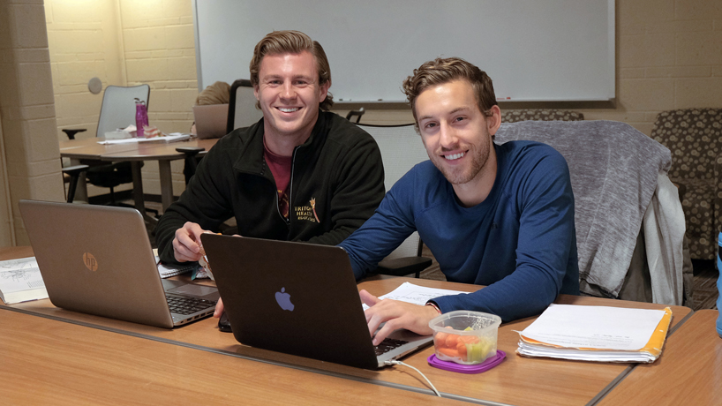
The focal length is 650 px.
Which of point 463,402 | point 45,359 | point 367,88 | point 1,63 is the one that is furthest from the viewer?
point 367,88

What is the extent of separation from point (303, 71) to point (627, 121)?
2989mm

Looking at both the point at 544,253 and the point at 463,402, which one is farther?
the point at 544,253

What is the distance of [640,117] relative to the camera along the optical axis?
4.18 m

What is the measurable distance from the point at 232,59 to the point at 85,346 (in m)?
4.86

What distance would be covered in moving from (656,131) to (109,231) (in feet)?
12.0

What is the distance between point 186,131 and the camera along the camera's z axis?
6.11 meters

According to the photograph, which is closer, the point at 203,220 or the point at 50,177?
the point at 203,220

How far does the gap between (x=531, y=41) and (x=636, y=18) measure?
0.66 metres

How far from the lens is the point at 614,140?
6.15ft

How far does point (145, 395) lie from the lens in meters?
0.99

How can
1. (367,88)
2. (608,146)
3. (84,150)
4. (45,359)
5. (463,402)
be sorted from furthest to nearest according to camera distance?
1. (367,88)
2. (84,150)
3. (608,146)
4. (45,359)
5. (463,402)

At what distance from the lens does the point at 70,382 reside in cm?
106

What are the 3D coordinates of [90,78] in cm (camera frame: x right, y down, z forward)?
(-252, -116, 608)

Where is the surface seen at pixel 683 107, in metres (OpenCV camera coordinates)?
(2.00, -0.59, 4.04)

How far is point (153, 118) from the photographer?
6262 mm

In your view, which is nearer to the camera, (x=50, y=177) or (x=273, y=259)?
(x=273, y=259)

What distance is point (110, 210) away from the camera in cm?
122

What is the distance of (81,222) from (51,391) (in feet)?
1.19

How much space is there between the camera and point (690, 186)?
3684 mm

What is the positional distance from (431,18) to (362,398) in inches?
164

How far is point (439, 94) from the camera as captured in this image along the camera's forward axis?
143cm

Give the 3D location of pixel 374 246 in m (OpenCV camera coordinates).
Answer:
(0.03, 0.11, 1.60)
